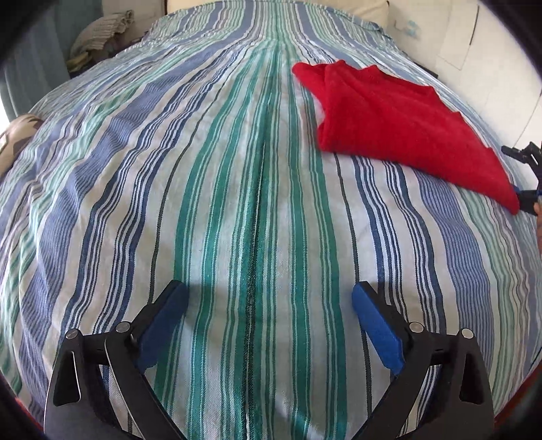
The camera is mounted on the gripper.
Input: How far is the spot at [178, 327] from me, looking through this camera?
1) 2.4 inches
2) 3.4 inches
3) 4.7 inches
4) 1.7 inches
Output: 2) 3.4 inches
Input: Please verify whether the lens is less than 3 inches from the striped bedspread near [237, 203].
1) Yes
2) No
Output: 2) No
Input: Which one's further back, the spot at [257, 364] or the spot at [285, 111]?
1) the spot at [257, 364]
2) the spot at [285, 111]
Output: 2) the spot at [285, 111]
